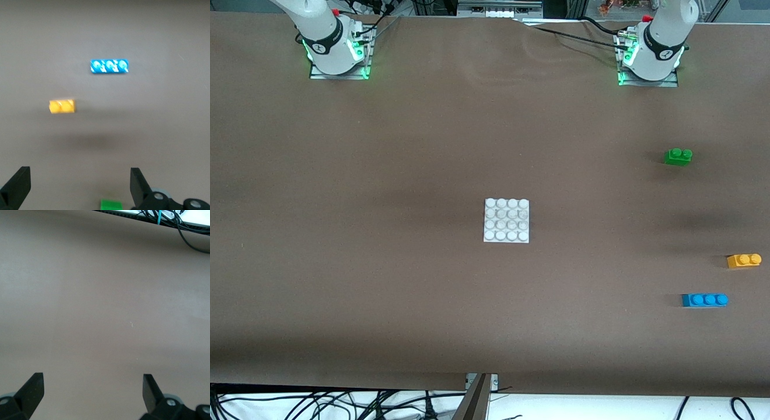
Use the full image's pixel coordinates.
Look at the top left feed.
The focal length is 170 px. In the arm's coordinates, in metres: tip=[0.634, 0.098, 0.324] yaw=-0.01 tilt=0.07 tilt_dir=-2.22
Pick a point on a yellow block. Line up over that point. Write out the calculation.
Yellow block: at (62, 106)
Going straight down, the gripper lands at: (93, 111)
Gap right in the image ≈ -0.078 m
Gap up in the image ≈ 0.023 m
Image right, in the arm's axes = (cos(yaw), sin(yaw)) = (cos(-0.01), sin(-0.01)) = (1.000, -0.010)
Image up, in the arm's axes = (-sin(yaw), cos(yaw)) = (0.010, 1.000)
Move = gap right × image right + gap up × image up = -0.078 × (1.000, -0.010) + 0.023 × (0.010, 1.000) = (-0.078, 0.024) m
Target = tip + move = (0.634, 0.098) + (-0.078, 0.024) = (0.556, 0.122) m
Length of the move = √((-0.078)² + 0.024²) = 0.082 m
Lined up before the move (within 0.02 m)? 0.082 ≥ 0.02, so no
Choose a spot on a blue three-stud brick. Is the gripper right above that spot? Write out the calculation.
Blue three-stud brick: at (109, 67)
Going straight down, the gripper lands at: (93, 111)
Gap right in the image ≈ 0.044 m
Gap up in the image ≈ 0.120 m
Image right, in the arm's axes = (cos(yaw), sin(yaw)) = (cos(-0.01), sin(-0.01)) = (1.000, -0.010)
Image up, in the arm's axes = (-sin(yaw), cos(yaw)) = (0.010, 1.000)
Move = gap right × image right + gap up × image up = 0.044 × (1.000, -0.010) + 0.120 × (0.010, 1.000) = (0.045, 0.120) m
Target = tip + move = (0.634, 0.098) + (0.045, 0.120) = (0.679, 0.218) m
Length of the move = √(0.045² + 0.120²) = 0.128 m
Lined up (within 0.02 m)? 0.128 ≥ 0.02, so no
